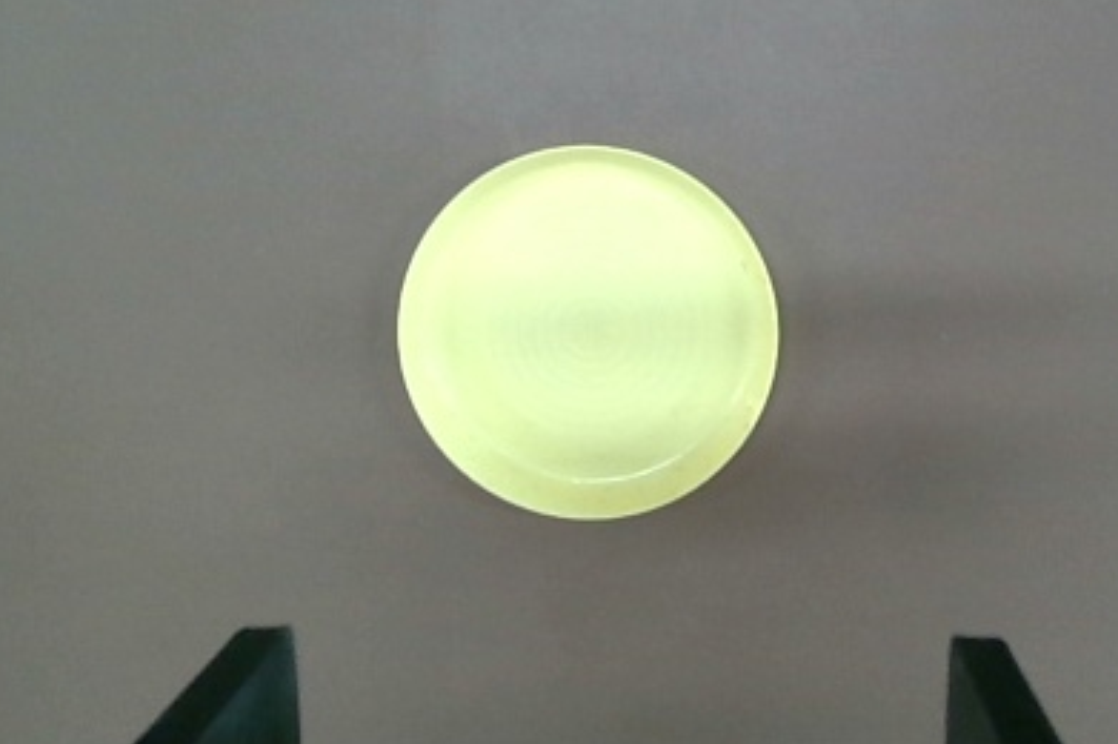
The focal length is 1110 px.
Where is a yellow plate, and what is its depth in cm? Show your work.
Location: (587, 301)
Edges: (398, 331), (776, 331)
Apparent size = 776 - 398 = 378 px
Real size ≈ 18.6 cm
Distance from the camera = focal length × real size / apparent size = 1110 × 18.6 / 378 = 54.6 cm
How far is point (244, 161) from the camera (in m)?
0.547
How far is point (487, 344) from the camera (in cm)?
55.6
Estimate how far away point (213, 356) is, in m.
0.558
